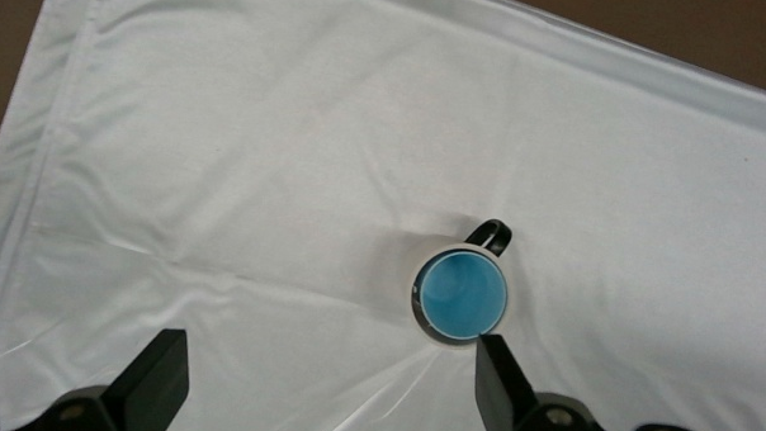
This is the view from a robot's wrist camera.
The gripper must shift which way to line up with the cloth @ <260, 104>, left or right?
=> left
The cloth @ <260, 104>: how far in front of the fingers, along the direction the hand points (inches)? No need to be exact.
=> 14 inches
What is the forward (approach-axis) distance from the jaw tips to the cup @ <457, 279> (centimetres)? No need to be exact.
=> 28 centimetres
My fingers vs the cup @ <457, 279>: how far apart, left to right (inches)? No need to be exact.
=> right: 4 inches
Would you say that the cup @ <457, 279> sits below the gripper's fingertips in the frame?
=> no
